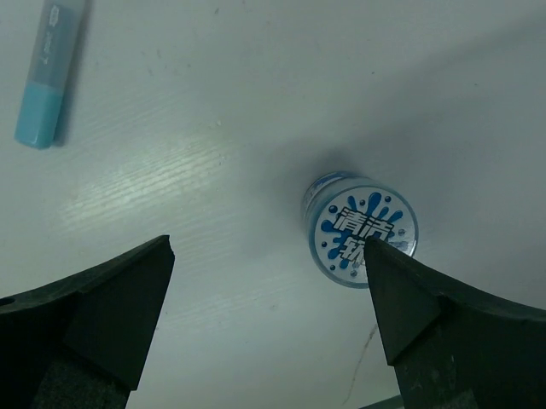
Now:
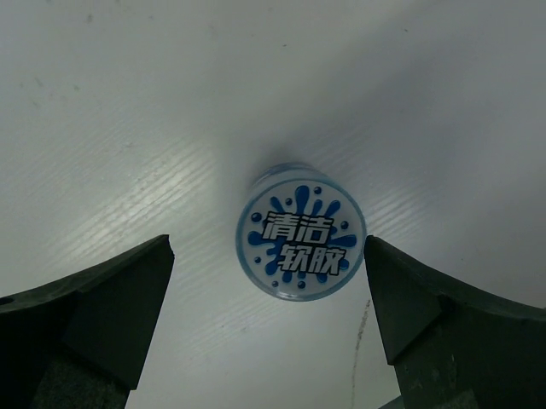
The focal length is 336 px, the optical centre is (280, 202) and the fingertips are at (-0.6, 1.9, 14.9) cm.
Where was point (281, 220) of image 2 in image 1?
[352, 216]
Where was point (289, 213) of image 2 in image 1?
[360, 212]
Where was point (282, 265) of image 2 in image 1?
[343, 253]
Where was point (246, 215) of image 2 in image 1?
[325, 205]
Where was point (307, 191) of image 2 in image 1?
[379, 197]
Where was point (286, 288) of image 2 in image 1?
[340, 273]
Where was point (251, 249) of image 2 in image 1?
[321, 234]
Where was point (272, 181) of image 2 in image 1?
[351, 183]
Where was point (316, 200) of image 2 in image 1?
[384, 207]
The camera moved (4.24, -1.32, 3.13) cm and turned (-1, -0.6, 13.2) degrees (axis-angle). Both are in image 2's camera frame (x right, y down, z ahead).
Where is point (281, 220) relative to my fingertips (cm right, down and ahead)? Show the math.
In image 1: (352, 216)
Lens distortion: small
With the camera's turn undone = (352, 216) rotated by (1, 0.6, -13.2) degrees = (356, 193)
Disparity in x = 356 - 281 = 75 px
Pixels from centre = 356 - 280 = 76 px
Depth = (focal length * move right - pixels from centre * move ahead) / disparity = (336 * 4.24 - 76 * 3.13) / 75 = (1424.64 - 237.88) / 75 = 1186.76 / 75 = 15.8 cm
Right of the camera = (x - centre x) * depth / focal length = (281 - 280) * 15.8 / 336 = 0.0 cm
Down from the camera = (y - centre y) * depth / focal length = (220 - 202) * 15.8 / 336 = 0.8 cm
From the fingertips = (right, down, depth) - fingertips = (0.0, 0.8, 15.8) - (-0.6, 1.9, 14.9) = (0.6, -1.1, 0.9) cm
Would closing now pinch that exact spot? maybe
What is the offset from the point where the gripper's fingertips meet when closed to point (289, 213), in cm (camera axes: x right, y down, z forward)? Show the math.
In image 1: (360, 212)
Lens distortion: small
With the camera's turn undone = (360, 212) rotated by (1, 0.6, -13.2) degrees = (363, 187)
Disparity in x = 363 - 289 = 74 px
Pixels from centre = 363 - 280 = 83 px
Depth = (focal length * move right - pixels from centre * move ahead) / disparity = (336 * 4.24 - 83 * 3.13) / 74 = (1424.64 - 259.79) / 74 = 1164.85 / 74 = 15.7 cm
Right of the camera = (x - centre x) * depth / focal length = (289 - 280) * 15.7 / 336 = 0.4 cm
Down from the camera = (y - centre y) * depth / focal length = (213 - 202) * 15.7 / 336 = 0.5 cm
From the fingertips = (right, down, depth) - fingertips = (0.4, 0.5, 15.7) - (-0.6, 1.9, 14.9) = (1.0, -1.4, 0.8) cm
Would closing now pinch that exact spot? no
